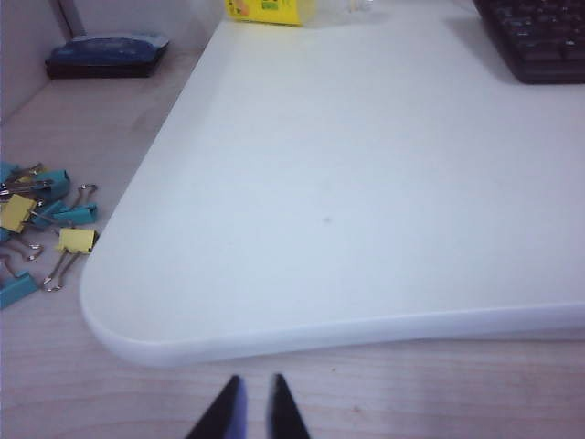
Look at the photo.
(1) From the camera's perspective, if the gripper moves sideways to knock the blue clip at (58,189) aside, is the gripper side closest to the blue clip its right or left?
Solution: left
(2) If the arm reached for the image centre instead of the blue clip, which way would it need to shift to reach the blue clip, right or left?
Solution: left
